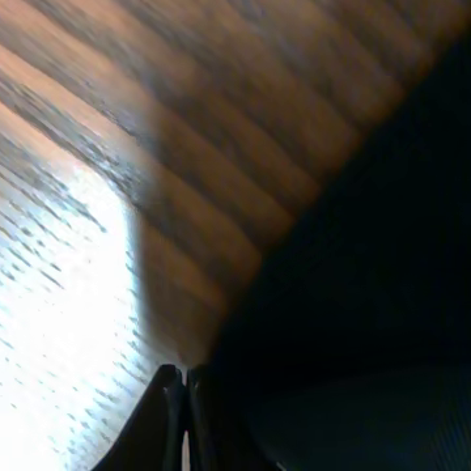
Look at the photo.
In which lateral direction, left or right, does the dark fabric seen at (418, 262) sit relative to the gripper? Right!
